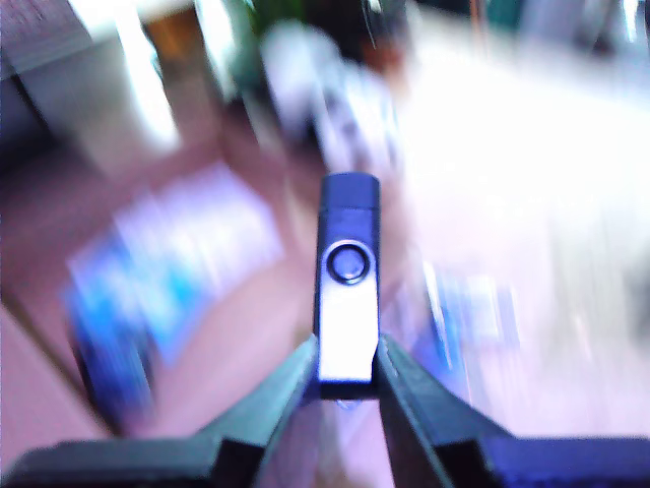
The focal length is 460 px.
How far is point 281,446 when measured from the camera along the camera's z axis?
0.085 meters

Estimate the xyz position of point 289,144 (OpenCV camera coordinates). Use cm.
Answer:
(-4.2, -9.8, 41.2)

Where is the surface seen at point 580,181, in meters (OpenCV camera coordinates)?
(0.219, -0.065, 0.415)

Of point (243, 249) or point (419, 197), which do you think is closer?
point (243, 249)

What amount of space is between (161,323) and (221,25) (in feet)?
1.374

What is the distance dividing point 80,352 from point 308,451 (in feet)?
0.758

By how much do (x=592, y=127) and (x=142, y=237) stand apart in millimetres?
442

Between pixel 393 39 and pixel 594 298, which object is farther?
pixel 393 39

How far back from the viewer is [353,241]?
5.36 inches

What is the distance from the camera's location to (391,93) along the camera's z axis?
0.508 meters

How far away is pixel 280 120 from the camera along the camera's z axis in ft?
1.375

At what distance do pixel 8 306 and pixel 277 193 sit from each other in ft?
0.676

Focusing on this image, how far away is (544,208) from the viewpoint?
1.281 feet

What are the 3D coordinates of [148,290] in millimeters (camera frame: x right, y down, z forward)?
(-129, 25, 317)

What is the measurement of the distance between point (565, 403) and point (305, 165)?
26.6 centimetres

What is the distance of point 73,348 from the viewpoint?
288mm

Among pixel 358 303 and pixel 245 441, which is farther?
pixel 358 303

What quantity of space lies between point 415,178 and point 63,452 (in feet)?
1.252

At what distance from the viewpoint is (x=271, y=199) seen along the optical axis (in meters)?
0.385

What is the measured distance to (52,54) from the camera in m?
0.477

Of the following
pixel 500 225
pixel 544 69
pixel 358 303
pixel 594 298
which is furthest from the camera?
pixel 544 69

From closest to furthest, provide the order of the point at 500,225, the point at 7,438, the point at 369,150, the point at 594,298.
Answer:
the point at 7,438 → the point at 594,298 → the point at 500,225 → the point at 369,150

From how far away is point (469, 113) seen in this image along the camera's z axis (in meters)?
0.484
